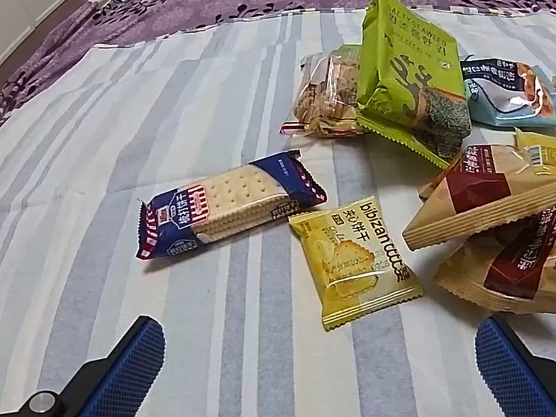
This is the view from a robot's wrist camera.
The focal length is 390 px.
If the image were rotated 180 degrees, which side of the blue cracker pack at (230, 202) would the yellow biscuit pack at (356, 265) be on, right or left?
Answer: left
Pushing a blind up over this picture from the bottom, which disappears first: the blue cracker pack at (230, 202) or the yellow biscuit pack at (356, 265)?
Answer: the yellow biscuit pack
